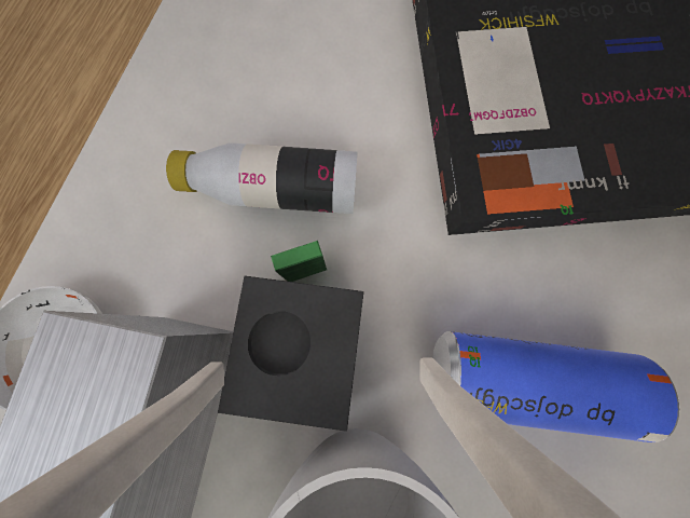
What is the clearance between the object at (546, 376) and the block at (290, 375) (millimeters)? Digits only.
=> 58
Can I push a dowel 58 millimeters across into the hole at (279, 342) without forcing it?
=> No.
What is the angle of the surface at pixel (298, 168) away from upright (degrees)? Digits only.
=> 84
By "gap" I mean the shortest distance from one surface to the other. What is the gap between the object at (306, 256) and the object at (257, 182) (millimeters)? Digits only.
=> 31
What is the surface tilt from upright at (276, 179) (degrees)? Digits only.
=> 63
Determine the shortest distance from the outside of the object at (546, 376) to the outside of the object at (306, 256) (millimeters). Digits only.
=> 93
